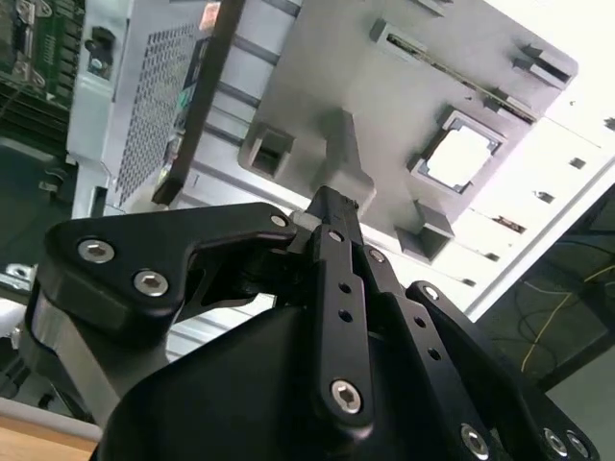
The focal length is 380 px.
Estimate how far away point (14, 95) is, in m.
0.32
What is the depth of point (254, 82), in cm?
32.1
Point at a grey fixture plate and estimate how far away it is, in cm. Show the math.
Position in the image: (330, 69)
Edges: (284, 48), (510, 151)
Size in the image = √((510 − 284)² + (151 − 48)²) = 248 px
Real size ≈ 21.6 cm
Depth = focal length × real size / size in the image = 380 × 21.6 / 248 = 33.1 cm
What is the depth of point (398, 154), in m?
0.34
